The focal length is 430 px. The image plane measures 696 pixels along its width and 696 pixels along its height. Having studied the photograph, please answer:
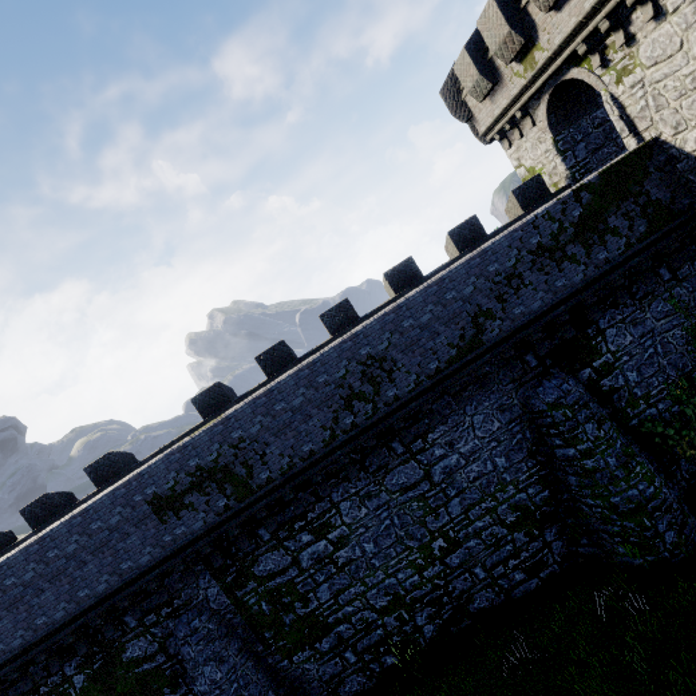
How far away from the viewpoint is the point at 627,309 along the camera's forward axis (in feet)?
45.0

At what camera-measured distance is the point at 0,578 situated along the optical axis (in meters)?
12.2

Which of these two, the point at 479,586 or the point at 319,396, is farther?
the point at 479,586

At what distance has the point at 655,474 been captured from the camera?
12554 millimetres

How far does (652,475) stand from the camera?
40.9 ft

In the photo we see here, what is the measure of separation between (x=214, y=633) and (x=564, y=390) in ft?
42.4

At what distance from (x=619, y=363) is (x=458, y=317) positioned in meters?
5.59

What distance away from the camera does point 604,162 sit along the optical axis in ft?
55.1

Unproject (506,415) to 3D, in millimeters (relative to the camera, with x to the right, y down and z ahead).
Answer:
(5008, 2163, 13610)

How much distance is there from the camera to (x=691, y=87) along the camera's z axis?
1143cm

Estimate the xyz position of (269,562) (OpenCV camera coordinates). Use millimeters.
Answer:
(-2475, 6797, 13278)

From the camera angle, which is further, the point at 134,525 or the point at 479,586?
the point at 479,586

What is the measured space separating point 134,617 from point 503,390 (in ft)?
44.2

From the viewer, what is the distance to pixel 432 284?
1272 centimetres

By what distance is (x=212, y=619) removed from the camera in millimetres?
12991

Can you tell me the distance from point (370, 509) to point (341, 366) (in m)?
4.72

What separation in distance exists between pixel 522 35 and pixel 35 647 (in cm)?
2440

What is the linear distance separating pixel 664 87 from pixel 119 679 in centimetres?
2364

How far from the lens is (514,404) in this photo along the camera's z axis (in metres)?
13.6

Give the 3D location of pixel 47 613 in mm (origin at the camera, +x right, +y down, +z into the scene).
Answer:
(-8948, 7927, 12344)

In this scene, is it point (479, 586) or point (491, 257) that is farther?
point (479, 586)
